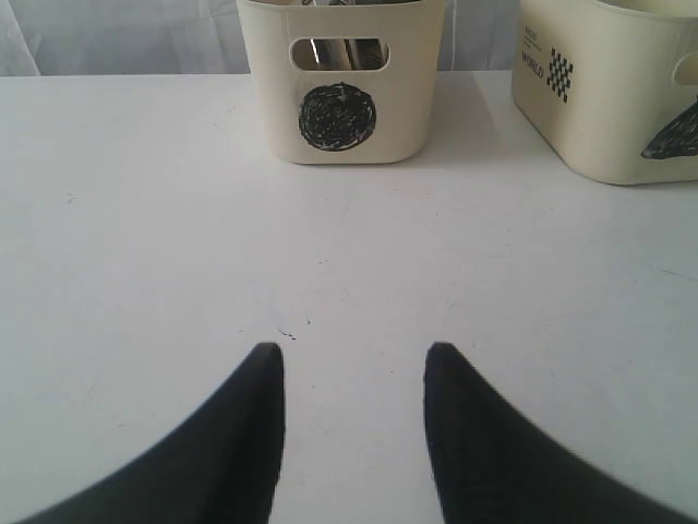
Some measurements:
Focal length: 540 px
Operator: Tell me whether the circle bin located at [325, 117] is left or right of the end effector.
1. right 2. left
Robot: 2
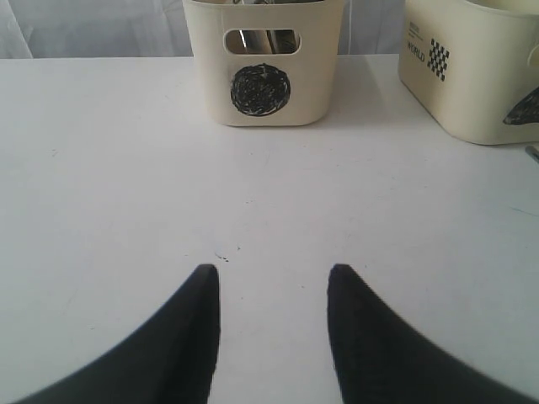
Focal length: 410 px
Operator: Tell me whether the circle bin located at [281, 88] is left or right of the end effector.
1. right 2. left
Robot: 1
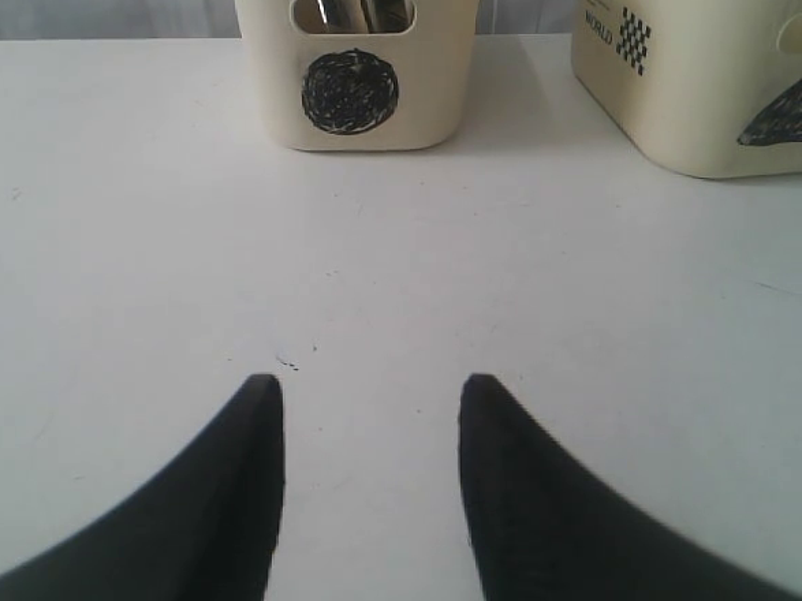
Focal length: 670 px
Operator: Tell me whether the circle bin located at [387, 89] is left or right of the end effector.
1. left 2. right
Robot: 2
